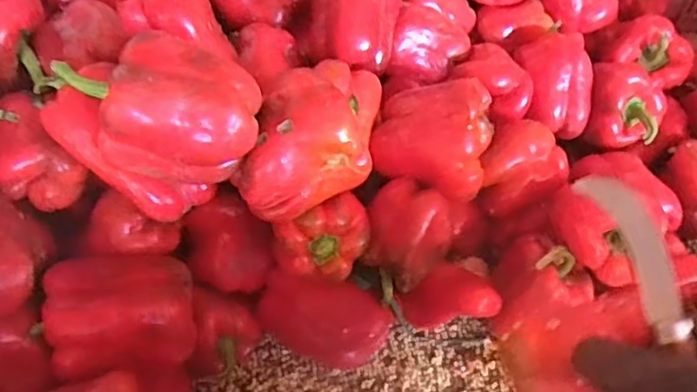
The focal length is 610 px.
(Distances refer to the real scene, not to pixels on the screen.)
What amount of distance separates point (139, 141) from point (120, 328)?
0.152 metres

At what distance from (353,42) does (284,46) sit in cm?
6.8

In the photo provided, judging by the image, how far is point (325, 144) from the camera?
0.459 metres

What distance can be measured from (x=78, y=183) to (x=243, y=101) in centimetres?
19.4

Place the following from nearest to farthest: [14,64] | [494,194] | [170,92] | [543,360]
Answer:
[543,360]
[170,92]
[14,64]
[494,194]

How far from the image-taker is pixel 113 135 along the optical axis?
1.378ft

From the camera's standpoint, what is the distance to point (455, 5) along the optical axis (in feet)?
2.308

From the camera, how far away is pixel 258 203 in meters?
0.477

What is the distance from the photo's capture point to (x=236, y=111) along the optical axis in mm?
429

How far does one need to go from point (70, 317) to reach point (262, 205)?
17.4 cm

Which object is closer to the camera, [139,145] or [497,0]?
[139,145]

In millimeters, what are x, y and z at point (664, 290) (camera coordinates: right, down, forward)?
(169, 50, 328)

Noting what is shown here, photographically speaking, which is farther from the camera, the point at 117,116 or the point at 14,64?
the point at 14,64

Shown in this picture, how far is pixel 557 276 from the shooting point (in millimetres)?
565

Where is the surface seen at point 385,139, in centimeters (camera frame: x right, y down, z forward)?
(3.3, -5.1, 55.8)

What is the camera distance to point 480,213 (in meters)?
0.620

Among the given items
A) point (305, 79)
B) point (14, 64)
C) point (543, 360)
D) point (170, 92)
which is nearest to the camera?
point (543, 360)

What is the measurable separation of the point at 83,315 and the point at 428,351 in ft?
1.074

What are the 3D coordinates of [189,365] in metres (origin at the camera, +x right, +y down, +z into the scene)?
(-0.151, 0.160, 0.583)

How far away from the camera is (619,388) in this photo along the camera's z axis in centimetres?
30.2

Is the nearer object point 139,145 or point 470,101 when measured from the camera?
point 139,145

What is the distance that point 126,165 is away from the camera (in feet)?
1.469

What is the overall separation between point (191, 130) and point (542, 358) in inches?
10.43
